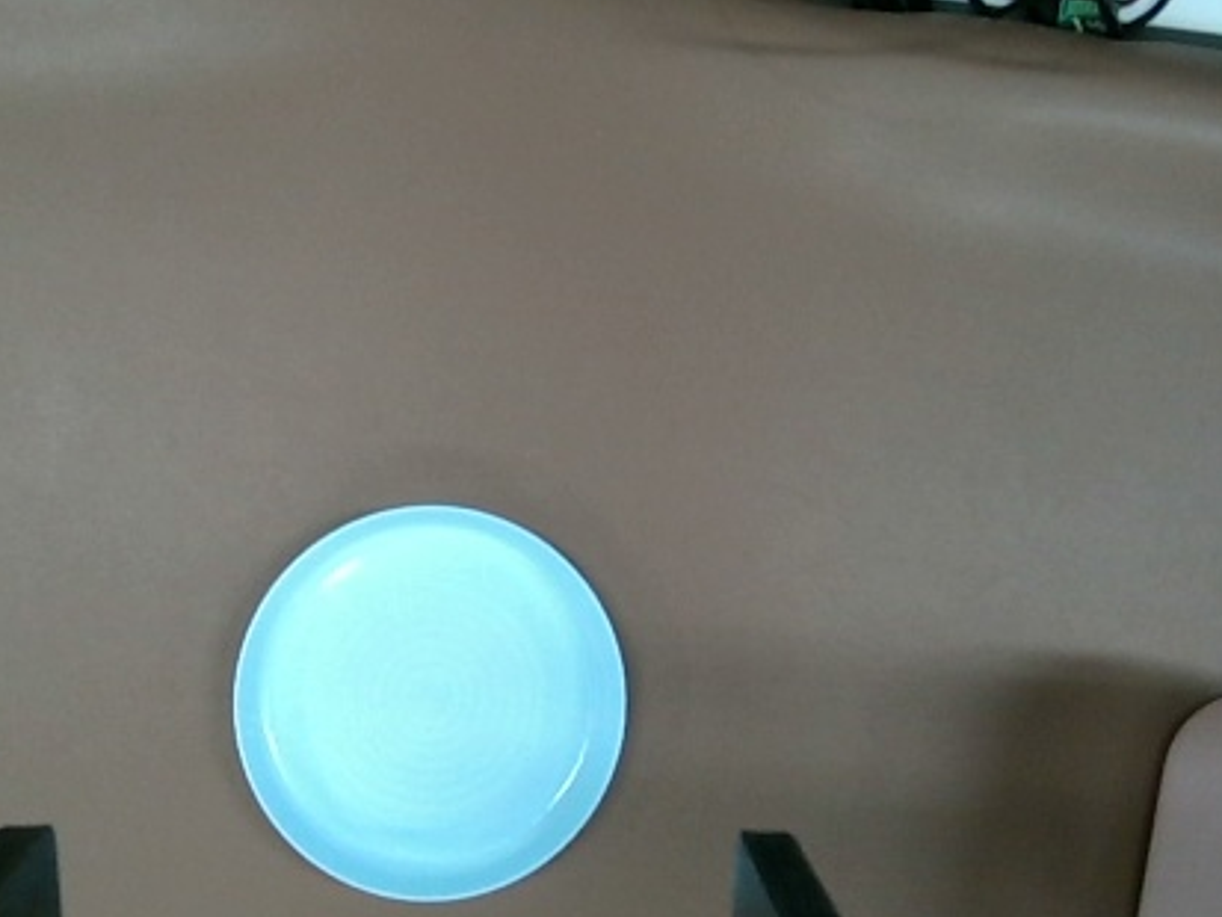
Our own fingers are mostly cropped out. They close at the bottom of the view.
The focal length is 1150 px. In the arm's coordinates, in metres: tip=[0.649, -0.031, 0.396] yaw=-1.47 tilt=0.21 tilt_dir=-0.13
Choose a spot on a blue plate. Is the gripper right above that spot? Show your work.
Blue plate: at (430, 672)
Where the gripper would land: (411, 688)
Gap right in the picture ≈ 0.009 m
Gap up in the picture ≈ 0.007 m
Picture right, in the arm's axes = (cos(yaw), sin(yaw)) = (cos(-1.47), sin(-1.47)) = (0.101, -0.995)
Picture up, in the arm's axes = (-sin(yaw), cos(yaw)) = (0.995, 0.101)
Move = gap right × picture right + gap up × picture up = 0.009 × (0.101, -0.995) + 0.007 × (0.995, 0.101) = (0.008, -0.008) m
Goal = tip + move = (0.649, -0.031) + (0.008, -0.008) = (0.657, -0.039) m
Length of the move = √(0.008² + (-0.008)²) = 0.011 m
Lined up (within 0.02 m)? 0.011 < 0.02, so yes
